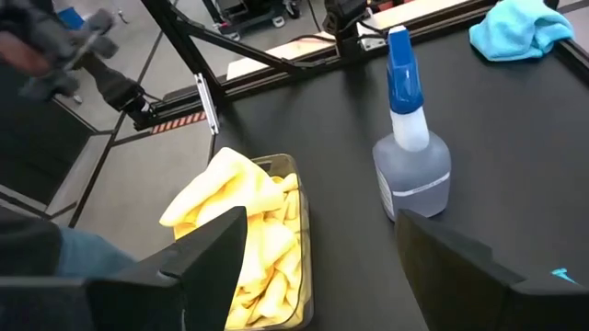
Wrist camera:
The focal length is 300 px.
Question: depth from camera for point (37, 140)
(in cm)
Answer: 228.1 centimeters.

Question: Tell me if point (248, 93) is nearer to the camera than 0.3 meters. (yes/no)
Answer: No.

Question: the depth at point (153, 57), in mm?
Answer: 3153 millimeters.

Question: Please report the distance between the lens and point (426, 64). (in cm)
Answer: 65.6 centimeters.

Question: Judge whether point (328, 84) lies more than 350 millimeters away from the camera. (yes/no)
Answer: Yes.

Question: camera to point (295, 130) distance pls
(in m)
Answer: 0.667 meters.

